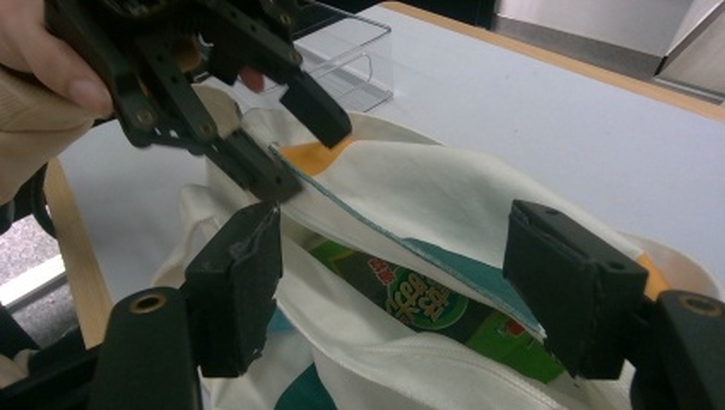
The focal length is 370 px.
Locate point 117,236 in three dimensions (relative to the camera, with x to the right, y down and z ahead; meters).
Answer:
(-0.228, 0.030, 0.344)

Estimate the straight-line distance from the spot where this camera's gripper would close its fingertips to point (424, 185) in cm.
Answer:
14.2

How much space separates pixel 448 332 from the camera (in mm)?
217

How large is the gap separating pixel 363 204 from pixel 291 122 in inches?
3.13

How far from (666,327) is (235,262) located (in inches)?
2.96

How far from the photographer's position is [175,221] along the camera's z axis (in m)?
0.347

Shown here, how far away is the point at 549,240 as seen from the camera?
81 mm

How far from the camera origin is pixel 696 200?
0.287 m

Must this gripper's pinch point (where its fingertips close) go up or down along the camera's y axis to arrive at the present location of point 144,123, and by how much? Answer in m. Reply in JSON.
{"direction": "up", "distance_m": 0.038}

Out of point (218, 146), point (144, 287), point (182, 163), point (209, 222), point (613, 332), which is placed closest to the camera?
point (613, 332)

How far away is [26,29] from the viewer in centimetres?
14.9

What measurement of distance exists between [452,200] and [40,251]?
5.072 ft

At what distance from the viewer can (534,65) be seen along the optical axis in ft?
1.434

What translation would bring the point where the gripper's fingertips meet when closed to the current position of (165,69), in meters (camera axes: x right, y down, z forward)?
(-0.091, -0.063, 0.042)

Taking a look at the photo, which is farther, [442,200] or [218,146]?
[442,200]

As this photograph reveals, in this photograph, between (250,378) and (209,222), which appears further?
(250,378)

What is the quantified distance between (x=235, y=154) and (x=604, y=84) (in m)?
0.410

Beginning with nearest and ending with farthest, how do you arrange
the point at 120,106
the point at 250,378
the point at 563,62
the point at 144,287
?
1. the point at 120,106
2. the point at 250,378
3. the point at 144,287
4. the point at 563,62

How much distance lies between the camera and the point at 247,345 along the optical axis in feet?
0.244

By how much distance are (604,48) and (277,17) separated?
1.753 m

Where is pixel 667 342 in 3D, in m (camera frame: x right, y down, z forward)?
(0.049, 0.022, 0.058)

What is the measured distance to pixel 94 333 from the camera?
0.297m

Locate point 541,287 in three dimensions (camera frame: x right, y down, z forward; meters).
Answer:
(0.041, 0.019, 0.084)

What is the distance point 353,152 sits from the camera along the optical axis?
0.268m

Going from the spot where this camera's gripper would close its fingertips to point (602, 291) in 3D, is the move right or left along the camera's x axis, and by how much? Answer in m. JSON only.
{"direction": "right", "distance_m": 0.035}

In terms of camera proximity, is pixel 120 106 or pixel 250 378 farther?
pixel 250 378

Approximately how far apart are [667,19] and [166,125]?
1.786 metres
